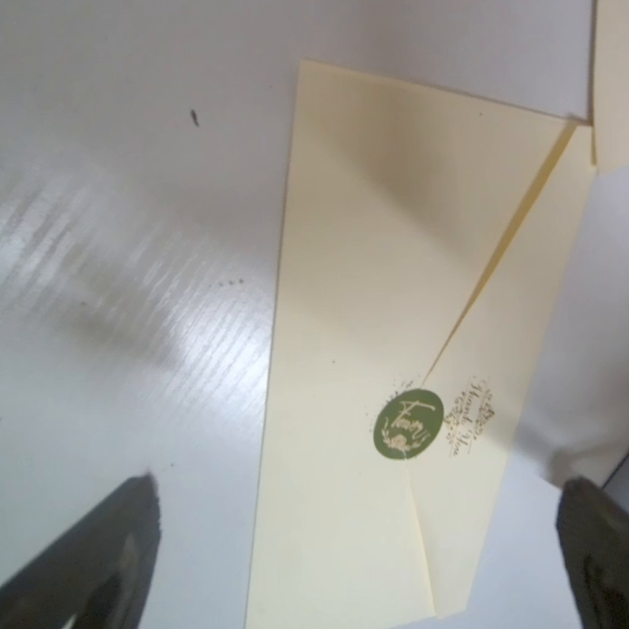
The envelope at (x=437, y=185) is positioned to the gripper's right.
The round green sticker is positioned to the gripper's right.
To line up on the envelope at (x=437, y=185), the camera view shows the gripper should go up.
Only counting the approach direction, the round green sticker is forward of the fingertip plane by 5.7 cm.
